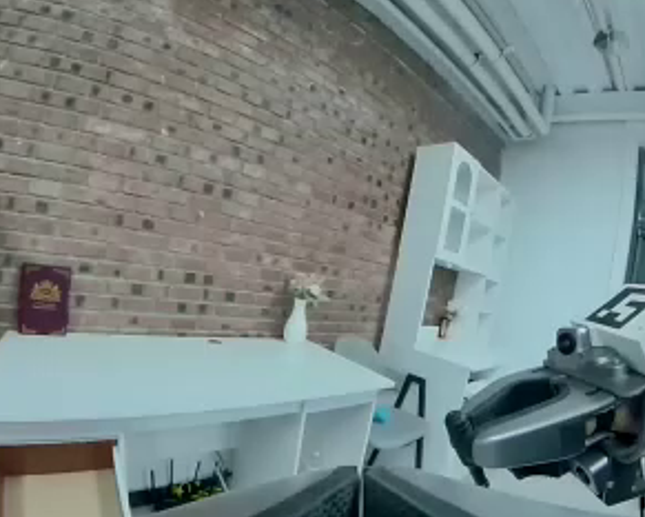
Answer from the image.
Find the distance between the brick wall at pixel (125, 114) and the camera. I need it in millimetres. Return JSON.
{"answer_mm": 1074}

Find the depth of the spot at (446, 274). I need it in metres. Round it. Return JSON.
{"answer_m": 2.21}

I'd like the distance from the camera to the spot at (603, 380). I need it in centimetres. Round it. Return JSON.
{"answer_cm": 18}

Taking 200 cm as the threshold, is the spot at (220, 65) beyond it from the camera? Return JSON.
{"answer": false}

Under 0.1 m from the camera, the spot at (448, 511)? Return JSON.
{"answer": true}

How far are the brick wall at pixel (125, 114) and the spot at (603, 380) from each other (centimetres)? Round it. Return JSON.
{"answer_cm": 139}

